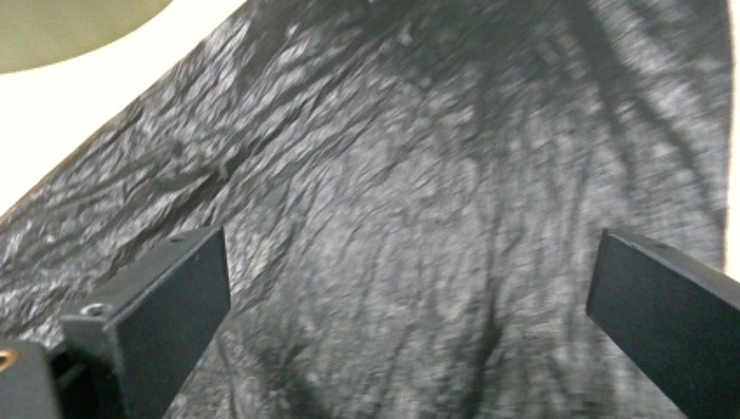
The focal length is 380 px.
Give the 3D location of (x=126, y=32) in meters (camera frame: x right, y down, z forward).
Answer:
(-0.126, -0.092, 0.195)

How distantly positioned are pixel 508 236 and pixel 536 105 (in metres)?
0.070

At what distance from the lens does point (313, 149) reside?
6.50 inches

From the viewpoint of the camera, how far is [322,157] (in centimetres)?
16.4

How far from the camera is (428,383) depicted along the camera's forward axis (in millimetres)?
134

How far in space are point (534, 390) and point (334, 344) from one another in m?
0.073

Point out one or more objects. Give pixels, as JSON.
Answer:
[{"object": "bin", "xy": [60, 27]}]

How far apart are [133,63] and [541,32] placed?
0.704 feet

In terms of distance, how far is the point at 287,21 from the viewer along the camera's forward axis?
0.204 metres

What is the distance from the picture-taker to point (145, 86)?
174 millimetres

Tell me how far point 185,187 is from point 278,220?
42 millimetres

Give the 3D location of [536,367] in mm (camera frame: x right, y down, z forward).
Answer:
(61, 57, 137)

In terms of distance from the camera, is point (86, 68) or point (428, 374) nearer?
point (428, 374)

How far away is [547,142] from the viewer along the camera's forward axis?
0.175 metres

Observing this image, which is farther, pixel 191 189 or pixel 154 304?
pixel 191 189

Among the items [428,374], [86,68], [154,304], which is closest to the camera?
[154,304]

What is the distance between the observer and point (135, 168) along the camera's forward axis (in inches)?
5.96

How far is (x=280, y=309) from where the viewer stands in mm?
144
